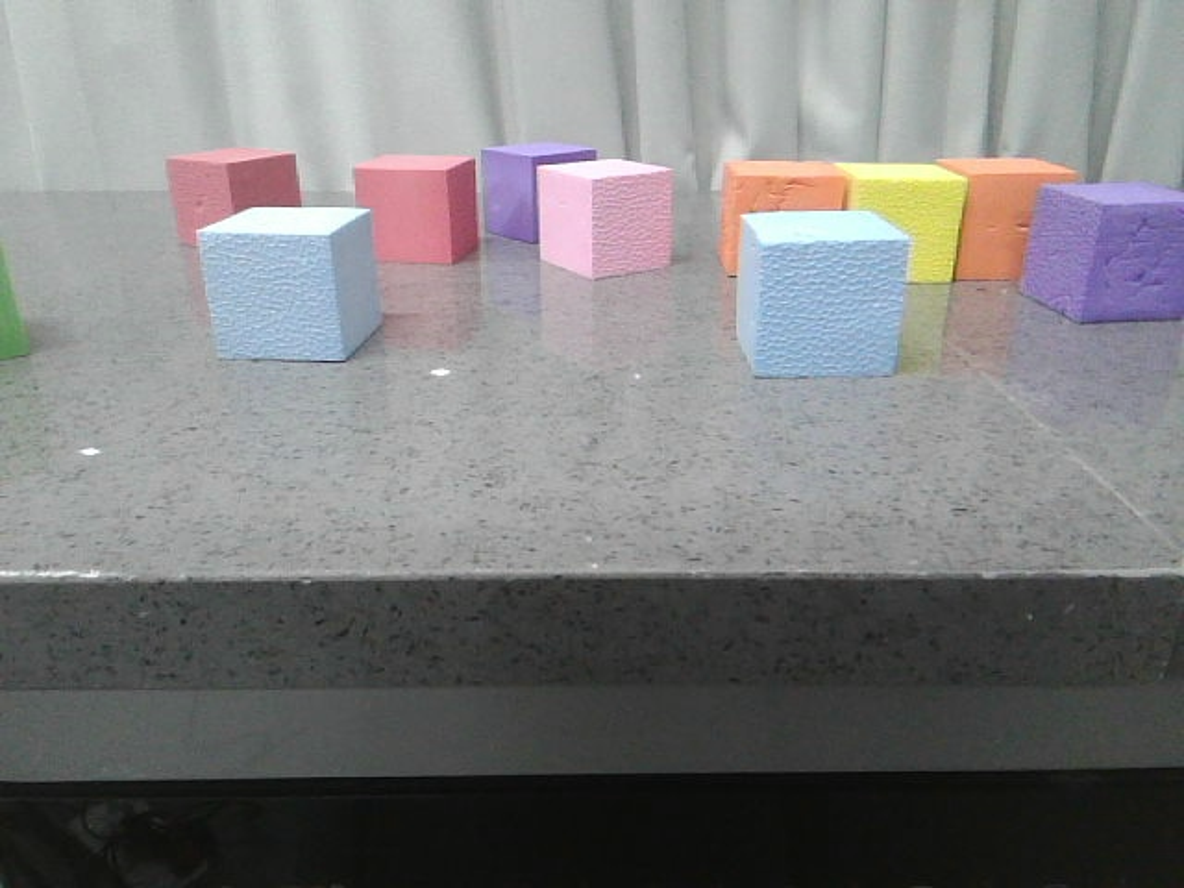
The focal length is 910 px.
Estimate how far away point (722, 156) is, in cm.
84.2
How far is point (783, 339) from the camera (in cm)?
38.2
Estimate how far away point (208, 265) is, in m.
0.402
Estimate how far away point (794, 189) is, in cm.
52.4
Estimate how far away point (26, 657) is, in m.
0.266
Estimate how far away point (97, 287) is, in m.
0.873
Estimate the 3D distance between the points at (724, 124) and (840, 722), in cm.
66.1
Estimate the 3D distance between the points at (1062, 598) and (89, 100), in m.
0.875
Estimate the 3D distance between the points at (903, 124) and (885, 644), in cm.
67.9
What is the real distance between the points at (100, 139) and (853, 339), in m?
0.748
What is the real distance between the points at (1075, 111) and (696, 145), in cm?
33.7
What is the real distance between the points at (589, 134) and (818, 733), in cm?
63.9
